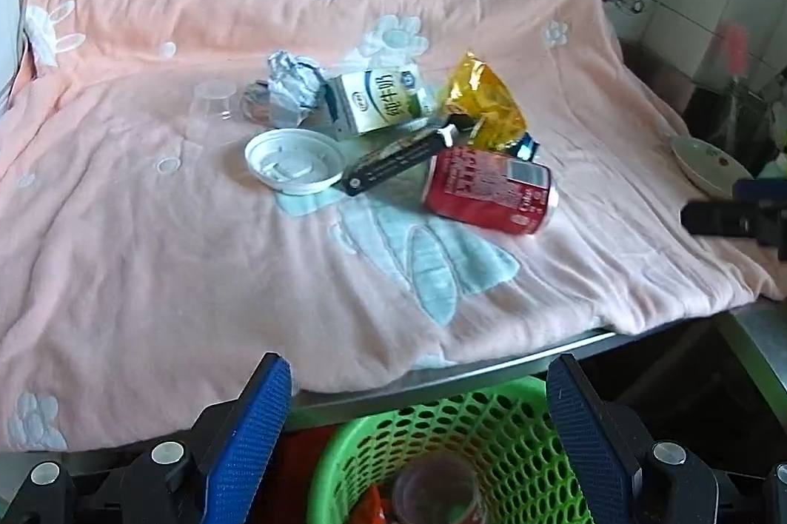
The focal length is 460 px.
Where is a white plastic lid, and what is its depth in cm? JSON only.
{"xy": [294, 160], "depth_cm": 40.9}
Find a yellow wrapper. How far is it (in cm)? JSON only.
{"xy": [479, 94], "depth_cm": 40.4}
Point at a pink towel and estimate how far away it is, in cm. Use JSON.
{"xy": [101, 277], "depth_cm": 26.7}
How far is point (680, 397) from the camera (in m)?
0.554
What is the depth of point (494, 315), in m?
0.321
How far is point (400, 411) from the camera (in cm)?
36.1
